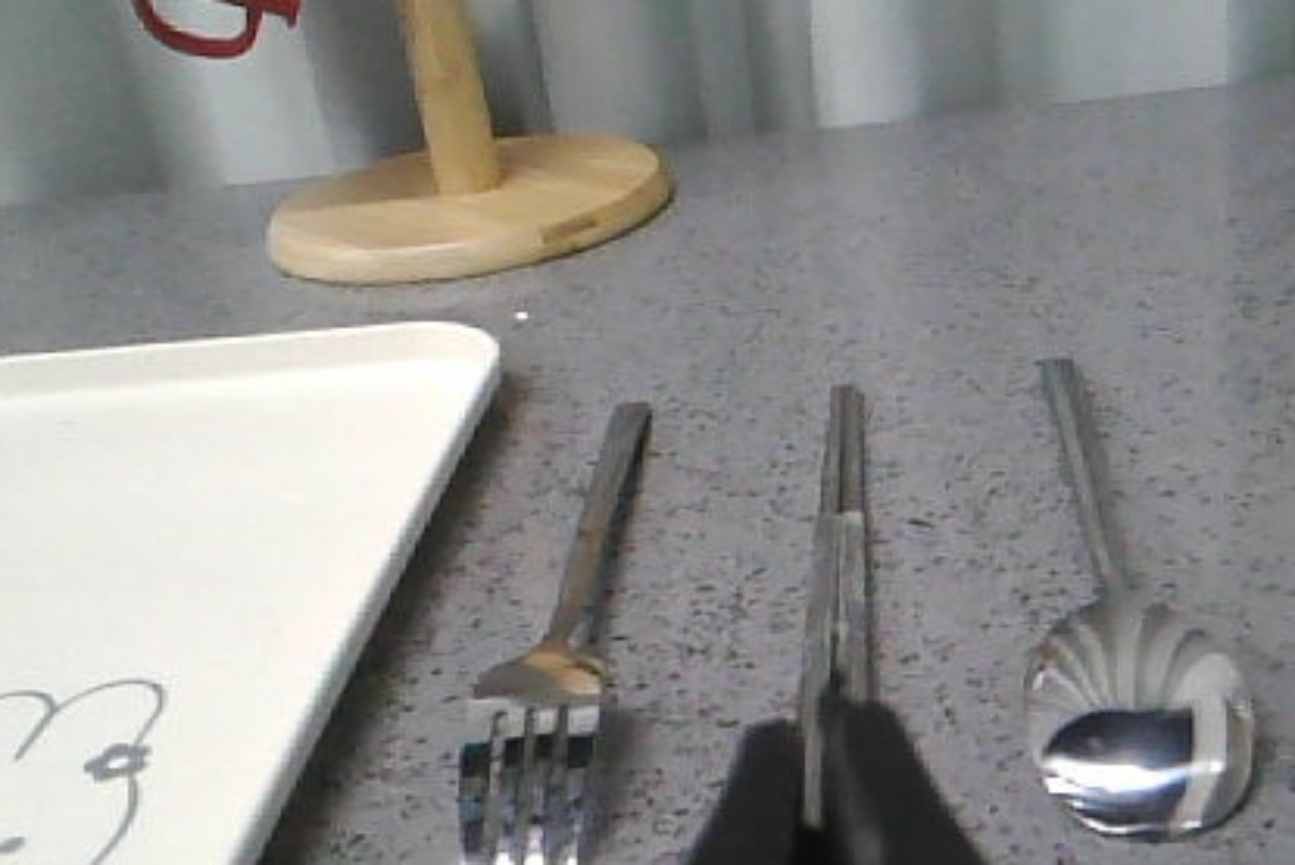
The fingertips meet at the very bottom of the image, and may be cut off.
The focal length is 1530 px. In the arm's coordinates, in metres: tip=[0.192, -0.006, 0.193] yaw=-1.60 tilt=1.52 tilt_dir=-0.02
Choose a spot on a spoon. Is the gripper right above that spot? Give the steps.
Spoon: pixel (1140, 722)
Going straight down, the gripper lands: below the image
Gap right in the image ≈ 0.043 m
Gap up in the image ≈ 0.115 m
Image right, in the arm's axes = (cos(yaw), sin(yaw)) = (cos(-1.60), sin(-1.60)) = (-0.029, -1.000)
Image up, in the arm's axes = (-sin(yaw), cos(yaw)) = (1.000, -0.029)
Move = gap right × image right + gap up × image up = 0.043 × (-0.029, -1.000) + 0.115 × (1.000, -0.029) = (0.114, -0.046) m
Goal = tip + move = (0.192, -0.006) + (0.114, -0.046) = (0.306, -0.052) m
Distance to move = √(0.114² + (-0.046)²) = 0.123 m
Lined up (within 0.02 m)? 0.123 ≥ 0.02, so no
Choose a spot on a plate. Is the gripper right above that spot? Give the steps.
Plate: pixel (101, 569)
Going straight down, the gripper lands: below the image
Gap right in the image ≈ -0.174 m
Gap up in the image ≈ 0.214 m
Image right, in the arm's axes = (cos(yaw), sin(yaw)) = (cos(-1.60), sin(-1.60)) = (-0.029, -1.000)
Image up, in the arm's axes = (-sin(yaw), cos(yaw)) = (1.000, -0.029)
Move = gap right × image right + gap up × image up = -0.174 × (-0.029, -1.000) + 0.214 × (1.000, -0.029) = (0.219, 0.168) m
Goal = tip + move = (0.192, -0.006) + (0.219, 0.168) = (0.411, 0.162) m
Distance to move = √(0.219² + 0.168²) = 0.276 m
Lined up (within 0.02 m)? 0.276 ≥ 0.02, so no
